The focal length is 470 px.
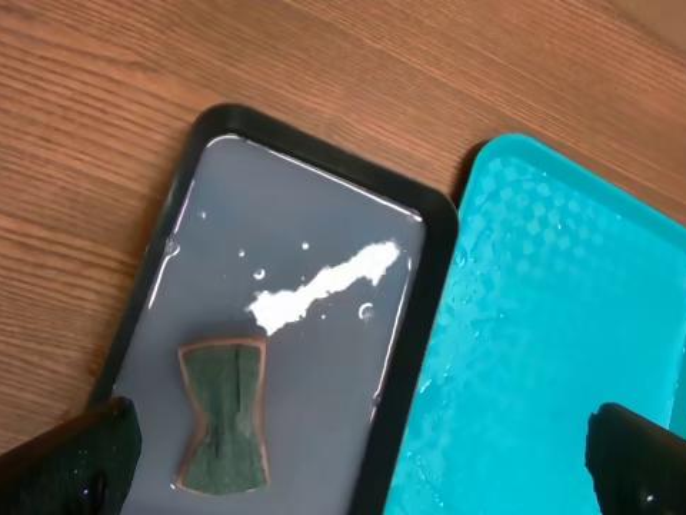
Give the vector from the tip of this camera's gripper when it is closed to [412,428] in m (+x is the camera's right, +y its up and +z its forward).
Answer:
(0.048, -0.092, 0.245)

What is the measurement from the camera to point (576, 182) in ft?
1.302

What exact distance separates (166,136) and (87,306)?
11.7cm

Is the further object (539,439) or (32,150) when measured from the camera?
(539,439)

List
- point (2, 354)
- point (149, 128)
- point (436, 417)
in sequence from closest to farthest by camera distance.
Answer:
point (2, 354)
point (149, 128)
point (436, 417)

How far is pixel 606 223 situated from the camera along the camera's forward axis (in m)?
0.412

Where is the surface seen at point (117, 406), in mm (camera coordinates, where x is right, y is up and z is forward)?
(-43, -29, 90)

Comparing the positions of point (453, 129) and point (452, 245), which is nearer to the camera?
point (452, 245)

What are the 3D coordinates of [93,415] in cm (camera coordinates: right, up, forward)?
(-4.4, -2.8, 8.4)

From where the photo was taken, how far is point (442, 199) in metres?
0.317

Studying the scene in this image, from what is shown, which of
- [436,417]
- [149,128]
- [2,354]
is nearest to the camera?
[2,354]

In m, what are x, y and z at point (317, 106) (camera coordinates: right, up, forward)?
(-0.018, 0.110, 0.341)

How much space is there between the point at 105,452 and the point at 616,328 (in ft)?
1.428

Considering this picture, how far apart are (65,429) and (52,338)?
0.239m

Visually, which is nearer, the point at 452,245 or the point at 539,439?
the point at 452,245

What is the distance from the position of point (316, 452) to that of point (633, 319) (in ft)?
1.024

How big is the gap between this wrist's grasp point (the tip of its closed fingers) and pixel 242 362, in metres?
0.199

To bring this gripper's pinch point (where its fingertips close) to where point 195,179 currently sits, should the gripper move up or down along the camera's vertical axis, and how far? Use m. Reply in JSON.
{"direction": "up", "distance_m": 0.084}

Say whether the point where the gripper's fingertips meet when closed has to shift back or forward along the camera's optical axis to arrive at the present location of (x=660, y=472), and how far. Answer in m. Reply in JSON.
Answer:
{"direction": "back", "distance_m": 0.024}

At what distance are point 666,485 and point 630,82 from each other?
1.590ft

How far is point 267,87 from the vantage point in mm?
331

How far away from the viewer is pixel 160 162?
306mm

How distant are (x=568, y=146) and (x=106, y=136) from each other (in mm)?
371

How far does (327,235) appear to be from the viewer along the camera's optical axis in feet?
1.079

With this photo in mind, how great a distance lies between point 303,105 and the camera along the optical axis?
1.109 feet

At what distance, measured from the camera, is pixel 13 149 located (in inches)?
11.10

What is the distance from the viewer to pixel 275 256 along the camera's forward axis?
1.042 feet
